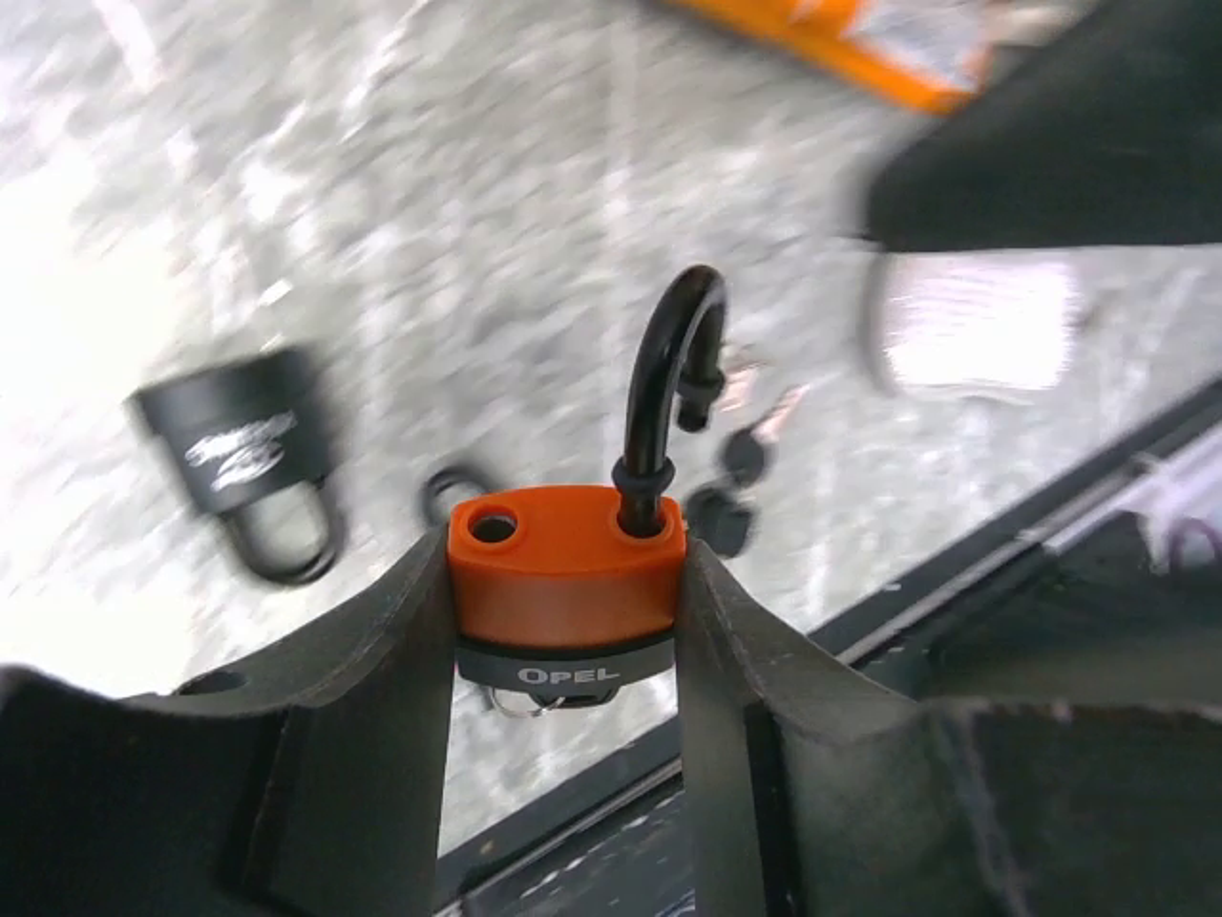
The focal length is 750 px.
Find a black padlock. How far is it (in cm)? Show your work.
Location: (239, 425)
Edges: (218, 365), (273, 582)
Size in pixels = √((273 − 218)² + (582 − 365)²) = 224 px
Actual size ≈ 8.4 cm
Depth = focal length × actual size ÷ size in pixels = 750 × 8.4 ÷ 224 = 28.1 cm
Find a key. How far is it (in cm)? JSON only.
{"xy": [749, 447], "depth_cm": 37.0}
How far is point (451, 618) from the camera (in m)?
0.127
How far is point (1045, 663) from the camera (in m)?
0.470
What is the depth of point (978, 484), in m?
0.450
